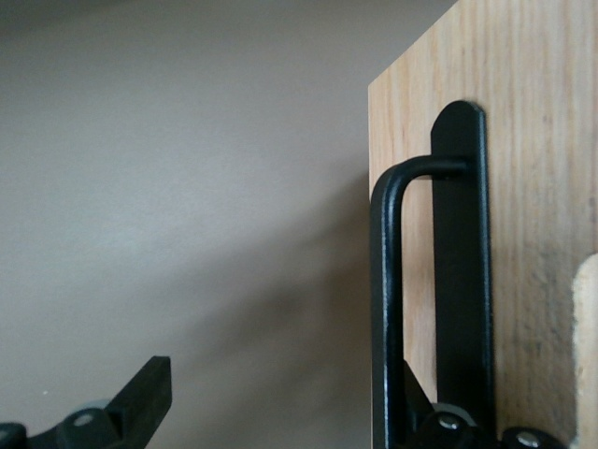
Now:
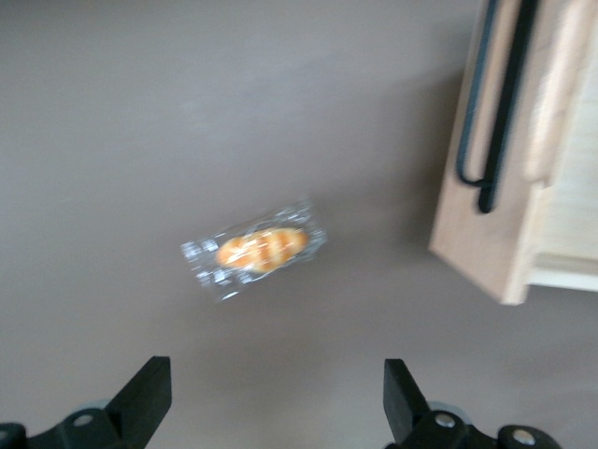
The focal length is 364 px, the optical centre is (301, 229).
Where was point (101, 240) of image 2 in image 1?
out of view
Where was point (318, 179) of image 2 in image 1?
hidden
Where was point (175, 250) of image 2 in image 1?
out of view
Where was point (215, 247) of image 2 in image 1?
out of view
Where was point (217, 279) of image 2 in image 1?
out of view
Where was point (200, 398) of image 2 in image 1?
out of view
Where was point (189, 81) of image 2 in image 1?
out of view
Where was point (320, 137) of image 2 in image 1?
[106, 365]
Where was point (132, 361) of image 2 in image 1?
out of view
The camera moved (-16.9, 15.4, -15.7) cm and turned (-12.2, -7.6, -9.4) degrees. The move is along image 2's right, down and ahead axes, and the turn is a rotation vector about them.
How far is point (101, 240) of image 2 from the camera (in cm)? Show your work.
In image 1: out of view, so can't triangulate
Depth ≈ 52.9 cm
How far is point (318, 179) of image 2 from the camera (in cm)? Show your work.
In image 1: hidden, so can't triangulate
Depth ≈ 53.3 cm
